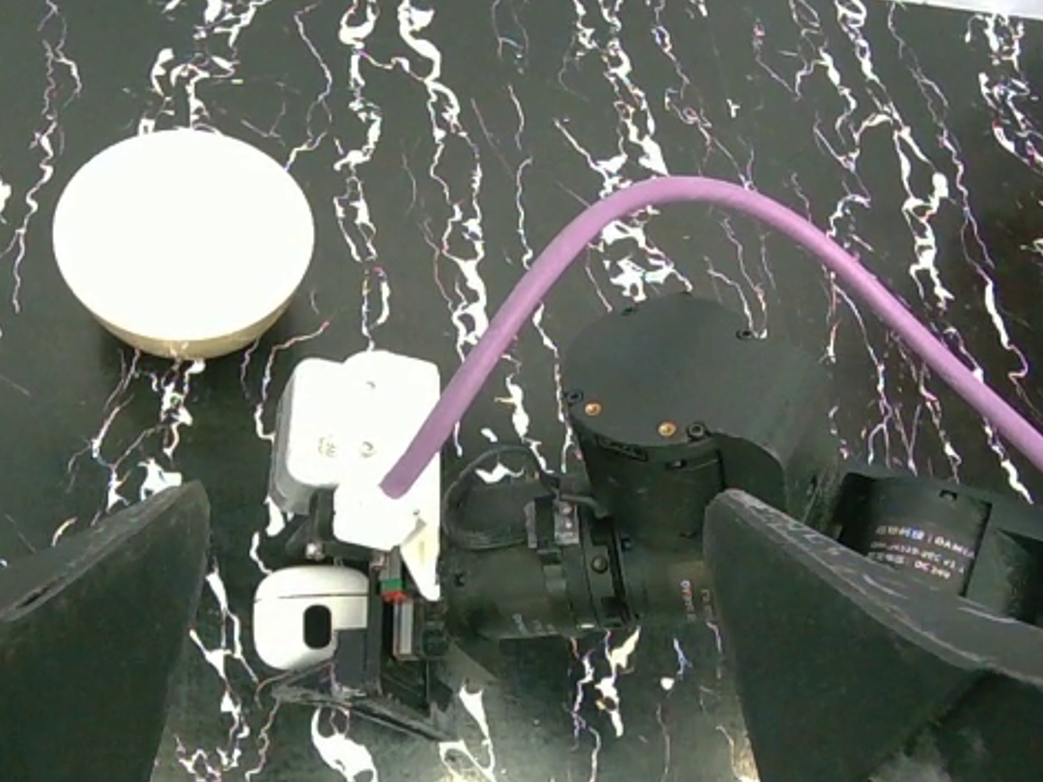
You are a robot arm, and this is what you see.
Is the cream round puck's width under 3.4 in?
No
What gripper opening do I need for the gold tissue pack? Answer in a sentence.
No gold tissue pack in view, so I can't say.
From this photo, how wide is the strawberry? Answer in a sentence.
I can't tell, because I don't see any strawberry.
